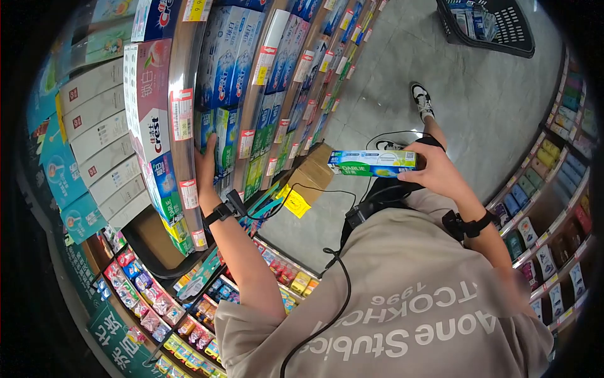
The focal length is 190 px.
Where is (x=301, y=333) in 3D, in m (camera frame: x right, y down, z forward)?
(-0.013, 0.219, 0.243)

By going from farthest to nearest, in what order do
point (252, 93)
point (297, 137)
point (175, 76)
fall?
1. point (297, 137)
2. point (252, 93)
3. point (175, 76)

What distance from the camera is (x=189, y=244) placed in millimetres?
495

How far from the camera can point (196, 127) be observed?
1.215 feet

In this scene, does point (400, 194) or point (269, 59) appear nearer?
point (269, 59)

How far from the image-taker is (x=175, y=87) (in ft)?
0.677

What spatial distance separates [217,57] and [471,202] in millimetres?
516

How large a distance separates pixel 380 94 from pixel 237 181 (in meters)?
1.004

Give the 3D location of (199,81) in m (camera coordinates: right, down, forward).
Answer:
(-0.222, -0.224, 0.297)

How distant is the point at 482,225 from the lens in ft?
0.822

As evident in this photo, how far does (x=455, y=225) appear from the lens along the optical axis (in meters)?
0.300

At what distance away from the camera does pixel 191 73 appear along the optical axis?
205 mm

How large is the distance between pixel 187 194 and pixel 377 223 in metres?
0.437

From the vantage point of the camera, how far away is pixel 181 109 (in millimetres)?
236

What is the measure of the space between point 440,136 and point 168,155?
0.944 meters

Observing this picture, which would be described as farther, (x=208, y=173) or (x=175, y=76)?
(x=208, y=173)

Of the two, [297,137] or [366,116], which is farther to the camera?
[366,116]

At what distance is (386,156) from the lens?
365 millimetres

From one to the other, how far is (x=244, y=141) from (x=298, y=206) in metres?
0.775

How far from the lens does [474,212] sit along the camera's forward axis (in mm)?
250

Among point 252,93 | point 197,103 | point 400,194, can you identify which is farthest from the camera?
point 400,194

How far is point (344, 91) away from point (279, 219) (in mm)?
1486

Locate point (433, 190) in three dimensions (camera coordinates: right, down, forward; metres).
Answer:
(0.217, -0.004, 0.289)
